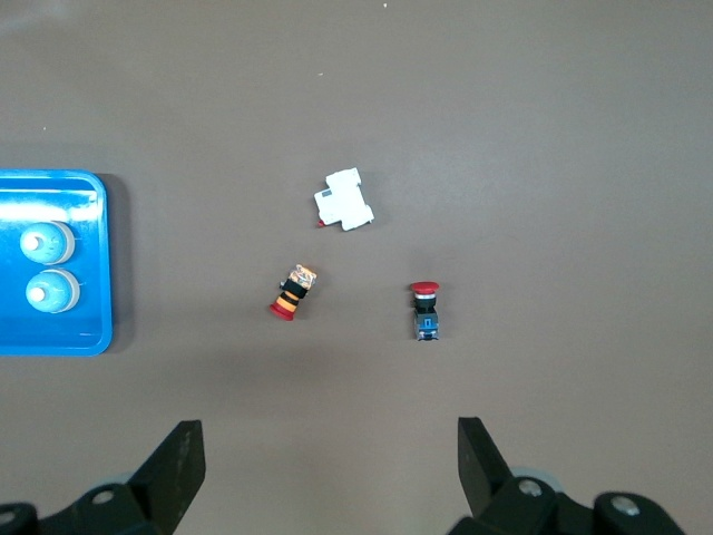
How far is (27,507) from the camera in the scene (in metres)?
0.100

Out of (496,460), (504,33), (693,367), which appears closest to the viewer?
(496,460)

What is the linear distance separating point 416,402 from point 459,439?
51.9 centimetres

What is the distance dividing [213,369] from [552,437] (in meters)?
0.518

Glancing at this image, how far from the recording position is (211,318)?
635 millimetres

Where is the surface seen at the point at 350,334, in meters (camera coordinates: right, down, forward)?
(-0.013, 0.096, 0.633)

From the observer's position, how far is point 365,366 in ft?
2.091

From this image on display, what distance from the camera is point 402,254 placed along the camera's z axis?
0.620 m

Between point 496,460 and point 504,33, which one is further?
point 504,33

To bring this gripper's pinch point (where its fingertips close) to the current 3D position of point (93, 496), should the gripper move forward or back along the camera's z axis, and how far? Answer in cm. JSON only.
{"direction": "back", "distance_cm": 6.1}

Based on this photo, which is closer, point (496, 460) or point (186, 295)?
point (496, 460)

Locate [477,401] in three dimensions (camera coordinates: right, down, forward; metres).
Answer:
(0.176, 0.197, 0.639)

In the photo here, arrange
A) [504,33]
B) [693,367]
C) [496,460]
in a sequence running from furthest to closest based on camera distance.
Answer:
[693,367]
[504,33]
[496,460]

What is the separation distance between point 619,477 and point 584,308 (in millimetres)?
269

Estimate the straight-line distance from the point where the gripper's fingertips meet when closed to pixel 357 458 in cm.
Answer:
53.9

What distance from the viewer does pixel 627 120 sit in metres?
0.594

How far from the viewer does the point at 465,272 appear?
62.0 cm

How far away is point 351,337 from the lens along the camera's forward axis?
0.634 metres

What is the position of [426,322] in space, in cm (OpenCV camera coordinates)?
(9.2, 7.3, 59.2)

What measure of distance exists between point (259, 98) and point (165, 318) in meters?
0.346

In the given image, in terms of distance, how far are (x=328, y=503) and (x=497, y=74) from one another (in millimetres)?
678

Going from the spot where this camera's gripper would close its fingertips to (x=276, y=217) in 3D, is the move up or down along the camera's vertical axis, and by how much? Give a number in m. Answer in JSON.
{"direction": "up", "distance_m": 0.133}

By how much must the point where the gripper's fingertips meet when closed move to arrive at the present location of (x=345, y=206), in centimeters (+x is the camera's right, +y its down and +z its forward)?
(-0.7, -14.4, 41.7)

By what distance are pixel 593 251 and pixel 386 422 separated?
392 mm

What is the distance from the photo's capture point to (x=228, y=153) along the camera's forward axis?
24.05 inches

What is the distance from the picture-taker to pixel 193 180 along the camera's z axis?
0.616 m
